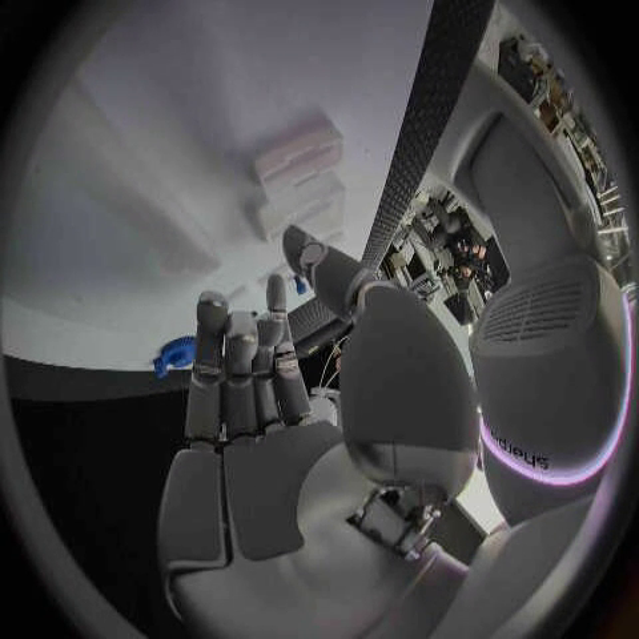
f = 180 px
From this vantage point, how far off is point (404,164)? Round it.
15 centimetres.
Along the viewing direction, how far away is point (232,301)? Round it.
20 centimetres.
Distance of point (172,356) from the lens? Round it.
21 centimetres.
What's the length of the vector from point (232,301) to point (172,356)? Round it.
12 centimetres.
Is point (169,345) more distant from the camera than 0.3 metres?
No.
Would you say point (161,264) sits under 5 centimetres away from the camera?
No.
